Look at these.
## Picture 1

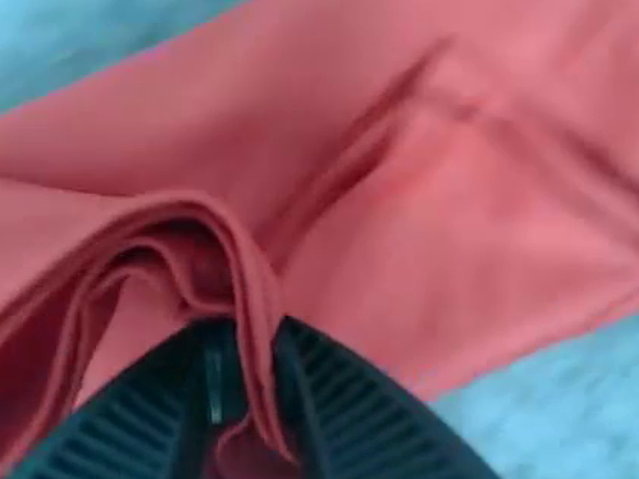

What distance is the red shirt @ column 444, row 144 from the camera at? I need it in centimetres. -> 18.5 cm.
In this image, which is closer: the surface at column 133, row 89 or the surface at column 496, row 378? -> The surface at column 133, row 89.
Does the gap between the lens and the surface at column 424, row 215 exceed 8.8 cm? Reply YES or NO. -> YES.
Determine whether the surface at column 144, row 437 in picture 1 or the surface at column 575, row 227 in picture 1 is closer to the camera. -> The surface at column 144, row 437 in picture 1.
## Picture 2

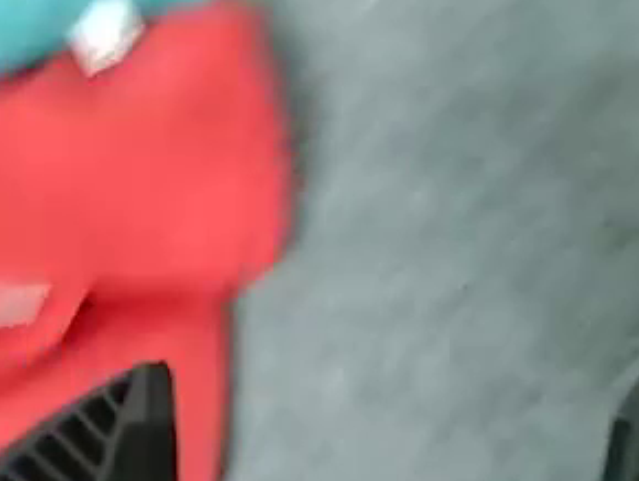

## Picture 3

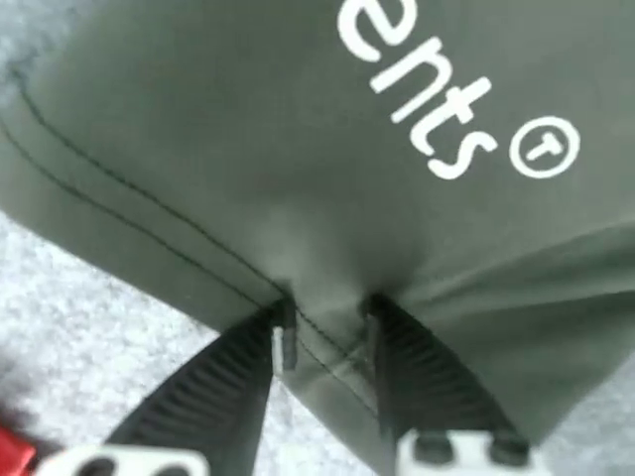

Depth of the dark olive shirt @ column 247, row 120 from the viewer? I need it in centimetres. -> 9.1 cm.
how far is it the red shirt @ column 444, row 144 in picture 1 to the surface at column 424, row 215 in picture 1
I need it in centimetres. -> 2.0 cm.
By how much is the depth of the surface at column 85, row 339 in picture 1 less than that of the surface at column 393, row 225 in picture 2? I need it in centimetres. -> 15.5 cm.
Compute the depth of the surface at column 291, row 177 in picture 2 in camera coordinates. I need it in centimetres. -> 32.2 cm.
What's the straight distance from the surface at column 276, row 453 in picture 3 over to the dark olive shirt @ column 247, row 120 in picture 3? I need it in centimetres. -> 11.7 cm.
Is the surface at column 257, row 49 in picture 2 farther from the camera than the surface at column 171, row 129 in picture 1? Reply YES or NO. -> YES.
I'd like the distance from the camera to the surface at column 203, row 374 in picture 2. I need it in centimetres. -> 29.8 cm.
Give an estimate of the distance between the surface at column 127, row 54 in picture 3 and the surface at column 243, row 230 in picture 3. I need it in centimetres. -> 4.2 cm.
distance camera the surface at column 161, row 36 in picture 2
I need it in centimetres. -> 28.6 cm.
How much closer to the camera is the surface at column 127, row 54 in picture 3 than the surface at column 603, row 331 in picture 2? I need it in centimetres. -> 23.0 cm.
